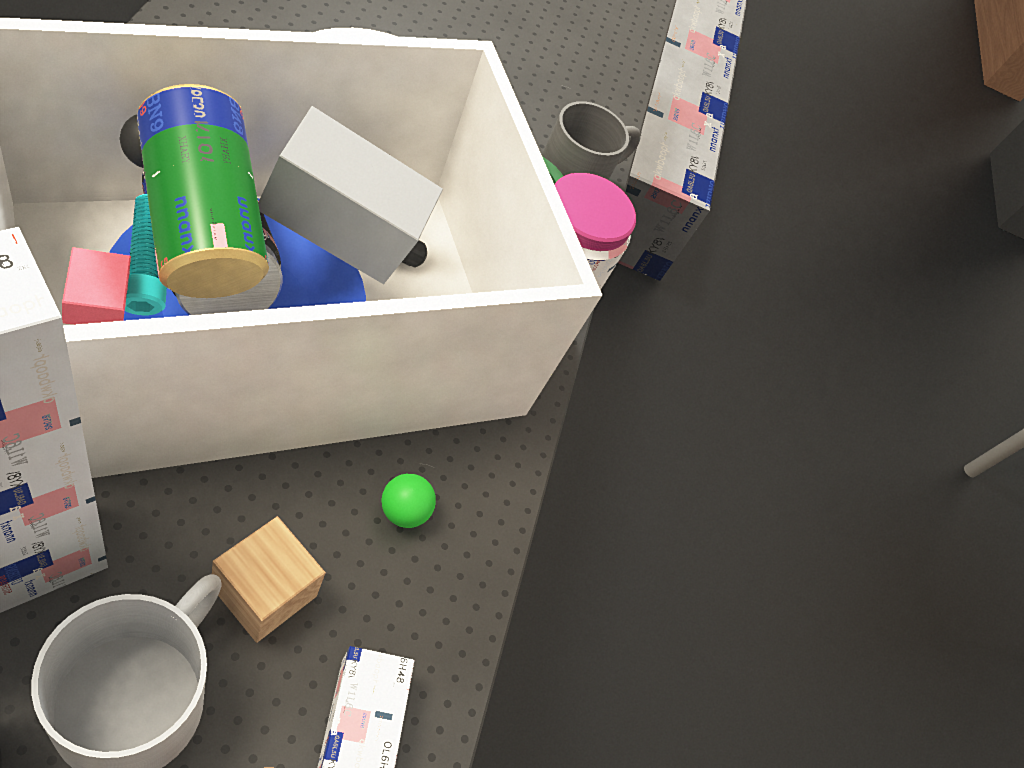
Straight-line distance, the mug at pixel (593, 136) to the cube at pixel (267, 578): 0.56 metres.
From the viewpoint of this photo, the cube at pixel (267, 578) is 0.56 metres away.
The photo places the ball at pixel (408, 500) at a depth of 0.64 metres.
